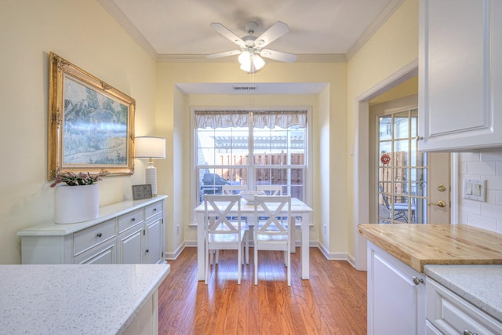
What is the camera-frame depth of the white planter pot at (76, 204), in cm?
142.0
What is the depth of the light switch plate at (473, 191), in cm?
127.1
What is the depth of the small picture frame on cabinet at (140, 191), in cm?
245.3
